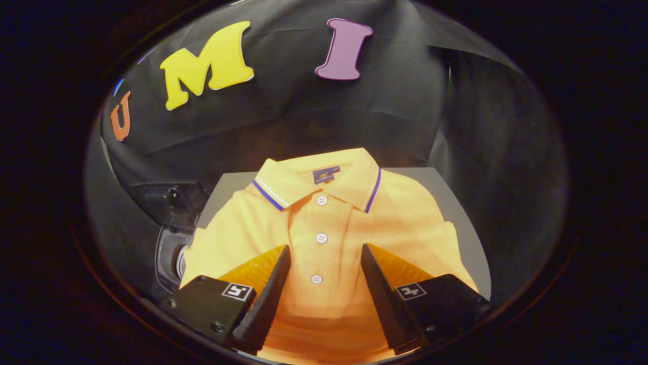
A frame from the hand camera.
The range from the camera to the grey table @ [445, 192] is 18.8 cm.
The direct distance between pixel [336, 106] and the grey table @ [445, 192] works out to 44.7 cm.
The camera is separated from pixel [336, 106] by 48.2 cm.
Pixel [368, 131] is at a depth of 54.4 cm.
